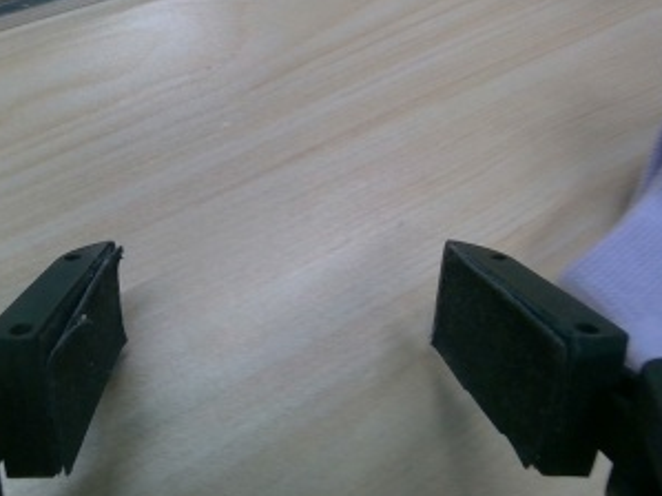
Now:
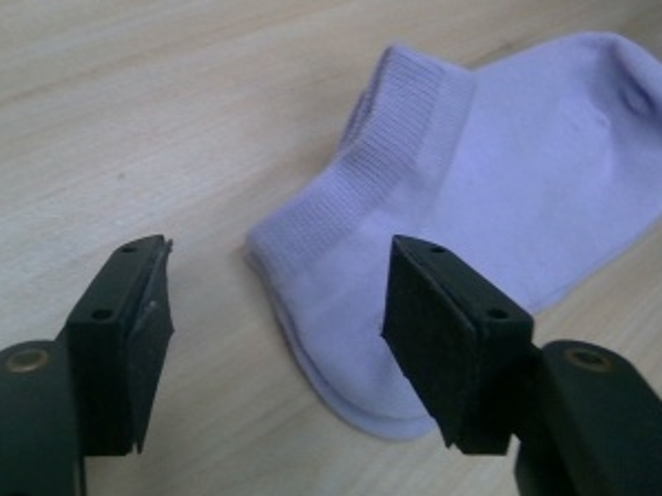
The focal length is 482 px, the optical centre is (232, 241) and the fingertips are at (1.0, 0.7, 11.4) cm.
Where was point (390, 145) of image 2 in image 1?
out of view
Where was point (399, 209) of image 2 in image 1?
out of view
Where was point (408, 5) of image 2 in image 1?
out of view
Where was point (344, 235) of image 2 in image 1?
out of view
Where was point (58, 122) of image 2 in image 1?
[332, 178]
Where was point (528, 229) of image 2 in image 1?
out of view
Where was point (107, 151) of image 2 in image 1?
[382, 202]
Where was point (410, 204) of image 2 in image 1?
out of view
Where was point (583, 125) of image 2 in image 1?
out of view
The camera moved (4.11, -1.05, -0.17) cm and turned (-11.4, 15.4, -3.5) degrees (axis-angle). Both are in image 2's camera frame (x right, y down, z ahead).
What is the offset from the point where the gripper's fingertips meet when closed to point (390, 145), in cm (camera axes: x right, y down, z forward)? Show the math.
In image 1: out of view, so can't triangulate
Estimated depth ≈ 14.0 cm
Right of the camera = (x - centre x) × depth / focal length = (390 - 232) × 14.0 / 482 = 4.6 cm
Down from the camera = (y - centre y) × depth / focal length = (145 - 241) × 14.0 / 482 = -2.8 cm
Offset = (right, down, depth) - fingertips = (4.6, -2.8, 14.0) - (1.0, 0.7, 11.4) = (3.6, -3.5, 2.6) cm
If I closed now, would that point be between the fingertips? no
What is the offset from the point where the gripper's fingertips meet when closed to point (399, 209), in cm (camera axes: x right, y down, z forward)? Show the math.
In image 1: out of view, so can't triangulate
Estimated depth ≈ 14.3 cm
Right of the camera = (x - centre x) × depth / focal length = (399 - 232) × 14.3 / 482 = 5.0 cm
Down from the camera = (y - centre y) × depth / focal length = (209 - 241) × 14.3 / 482 = -0.9 cm
Offset = (right, down, depth) - fingertips = (5.0, -0.9, 14.3) - (1.0, 0.7, 11.4) = (4.0, -1.6, 2.9) cm
If I closed now, would that point be between the fingertips? no
